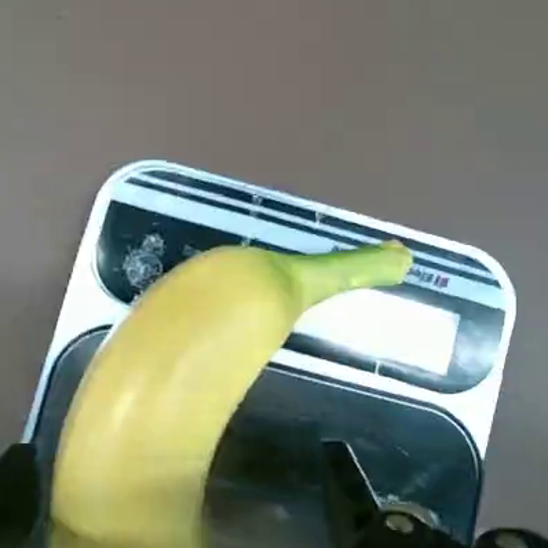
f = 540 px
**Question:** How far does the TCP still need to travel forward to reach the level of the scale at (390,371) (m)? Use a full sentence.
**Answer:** In the gripper's forward direction, the gap from the tips to the scale at (390,371) measures 0.027 m.

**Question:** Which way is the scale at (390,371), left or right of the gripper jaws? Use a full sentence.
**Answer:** Relative to the gripper, the scale at (390,371) is on the right.

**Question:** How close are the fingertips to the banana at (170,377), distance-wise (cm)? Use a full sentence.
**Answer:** The banana at (170,377) lies roughly 4.2 cm from the fingertips.

